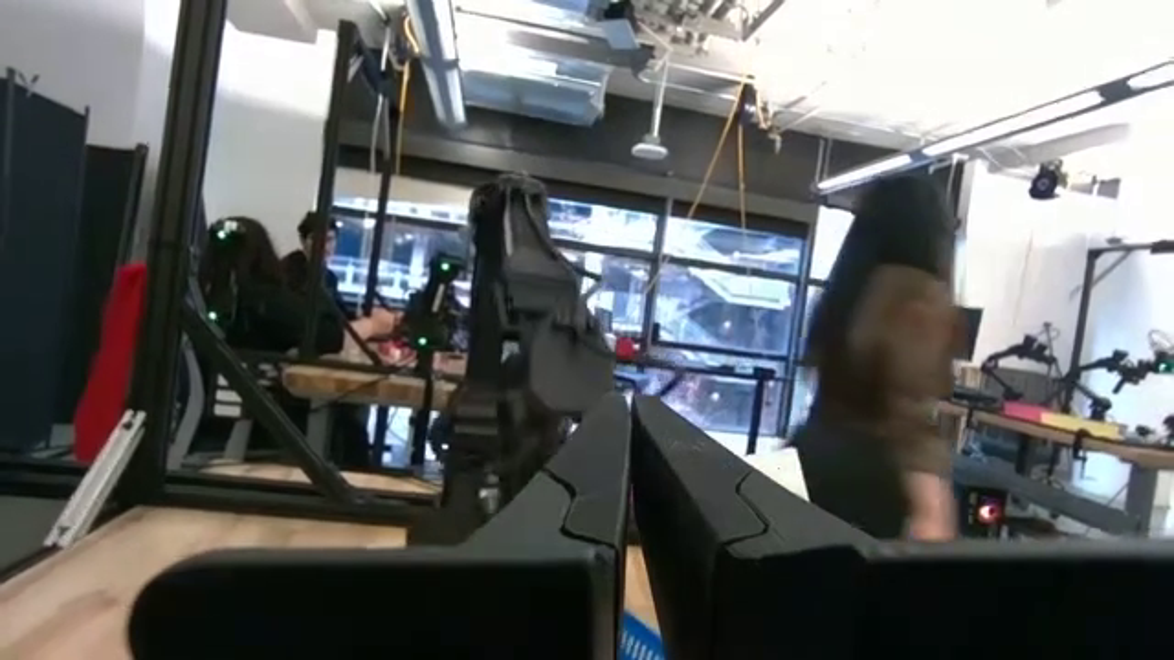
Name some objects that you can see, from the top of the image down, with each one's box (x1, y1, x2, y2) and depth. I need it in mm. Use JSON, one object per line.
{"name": "fluorescent ceiling light", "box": [1126, 62, 1174, 92], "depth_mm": 2565}
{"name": "fluorescent ceiling light", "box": [923, 92, 1104, 158], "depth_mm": 3415}
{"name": "black camera", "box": [1029, 161, 1068, 200], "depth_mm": 3806}
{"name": "wooden workbench", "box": [282, 365, 457, 409], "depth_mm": 1656}
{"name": "wooden workbench", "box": [937, 402, 1174, 469], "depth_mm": 2438}
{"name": "yellow box", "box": [1040, 412, 1123, 440], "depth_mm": 2764}
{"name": "wooden workbench", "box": [202, 462, 440, 495], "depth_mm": 784}
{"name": "wooden workbench", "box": [0, 508, 655, 660], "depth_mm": 472}

